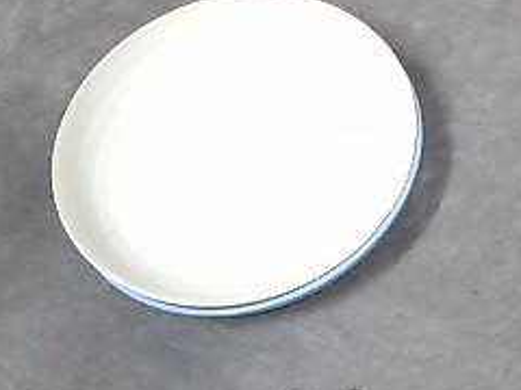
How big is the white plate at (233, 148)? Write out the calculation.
Actual size ≈ 20.3 cm
Opposite edges: (108, 281), (366, 24)
Size in pixels = sqrt((366 - 108)^2 + (281 - 24)^2) = 364 px
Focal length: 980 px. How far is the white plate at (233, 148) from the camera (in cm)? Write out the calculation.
Distance from the camera = focal length * actual size / size in pixels = 980 * 20.3 / 364 = 54.7 cm
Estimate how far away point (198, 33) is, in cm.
59.8
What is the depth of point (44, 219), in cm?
57.3
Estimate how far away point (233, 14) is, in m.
0.596
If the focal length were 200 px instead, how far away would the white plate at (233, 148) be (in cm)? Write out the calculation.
Distance from the camera = focal length * actual size / size in pixels = 200 * 20.3 / 364 = 11.2 cm
